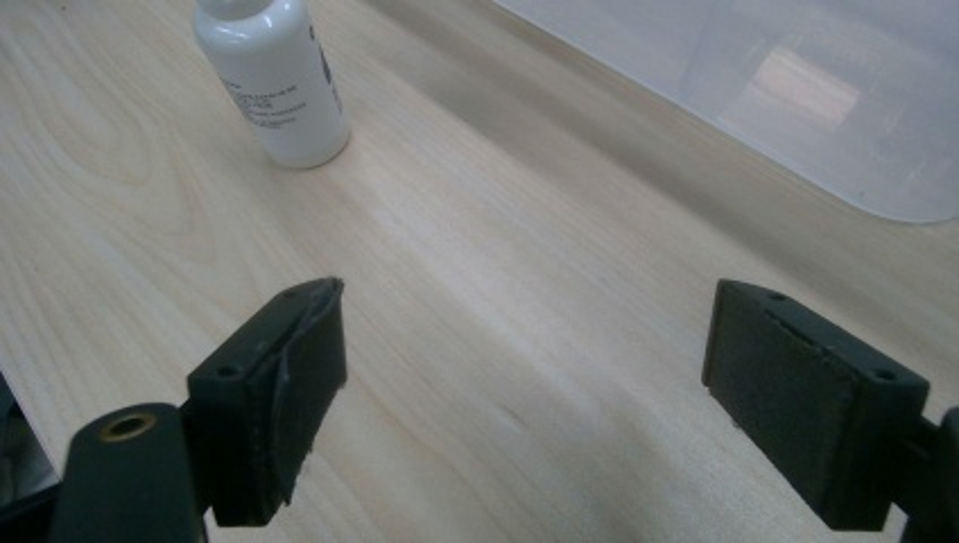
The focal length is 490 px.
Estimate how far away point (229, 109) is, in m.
0.186
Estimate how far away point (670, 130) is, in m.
0.172
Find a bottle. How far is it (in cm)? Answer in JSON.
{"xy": [274, 82], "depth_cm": 13.9}
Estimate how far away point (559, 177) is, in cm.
16.5
